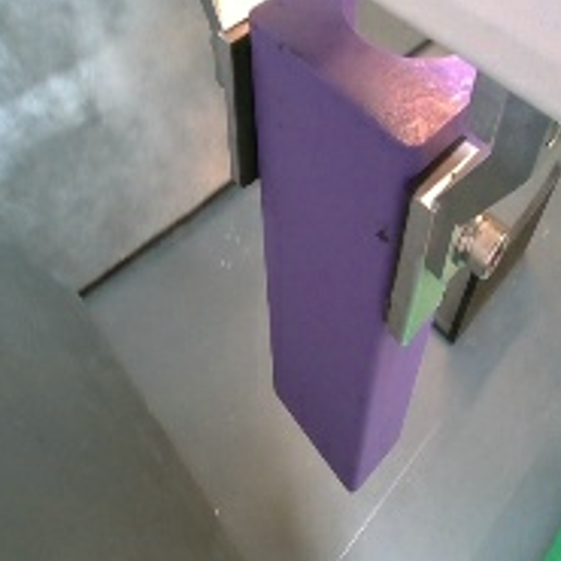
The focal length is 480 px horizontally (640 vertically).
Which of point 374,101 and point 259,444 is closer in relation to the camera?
point 374,101

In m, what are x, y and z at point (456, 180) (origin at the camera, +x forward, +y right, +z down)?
(0.106, 0.040, -0.017)

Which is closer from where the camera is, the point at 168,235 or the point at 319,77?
the point at 319,77

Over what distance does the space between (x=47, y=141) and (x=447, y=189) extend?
354 mm

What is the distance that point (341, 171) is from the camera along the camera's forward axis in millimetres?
128

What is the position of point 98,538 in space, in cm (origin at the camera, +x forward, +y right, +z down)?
(22.5, -8.8, 9.3)

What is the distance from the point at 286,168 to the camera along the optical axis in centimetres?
14.8

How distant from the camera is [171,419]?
33.9 cm

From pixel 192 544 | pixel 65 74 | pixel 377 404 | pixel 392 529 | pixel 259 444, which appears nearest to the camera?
pixel 377 404

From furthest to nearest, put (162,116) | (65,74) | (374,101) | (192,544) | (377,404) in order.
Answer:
(162,116) → (65,74) → (192,544) → (377,404) → (374,101)

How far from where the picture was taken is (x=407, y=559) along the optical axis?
293mm

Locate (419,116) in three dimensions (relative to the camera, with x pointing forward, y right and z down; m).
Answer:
(0.110, 0.032, -0.028)

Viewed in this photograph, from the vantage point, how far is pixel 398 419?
0.213 metres

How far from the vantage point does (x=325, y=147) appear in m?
0.128

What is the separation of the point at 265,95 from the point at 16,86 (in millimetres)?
310

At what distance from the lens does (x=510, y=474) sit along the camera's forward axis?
322 millimetres

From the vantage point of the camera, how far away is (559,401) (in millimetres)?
352

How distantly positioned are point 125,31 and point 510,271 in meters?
0.367

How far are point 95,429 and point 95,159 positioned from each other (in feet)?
0.607

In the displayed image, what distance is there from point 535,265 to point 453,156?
0.365 meters

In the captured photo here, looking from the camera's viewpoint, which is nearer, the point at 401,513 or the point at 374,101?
the point at 374,101

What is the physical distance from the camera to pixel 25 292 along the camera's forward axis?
0.334 meters

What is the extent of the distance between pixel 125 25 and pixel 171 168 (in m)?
0.094
